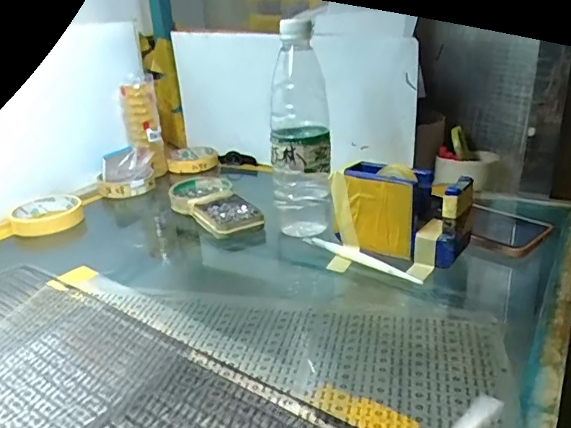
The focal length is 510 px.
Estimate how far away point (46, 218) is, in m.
0.66
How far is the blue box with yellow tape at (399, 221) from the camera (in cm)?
51.5
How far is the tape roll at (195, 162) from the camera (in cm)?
85.1
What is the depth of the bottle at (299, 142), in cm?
54.2
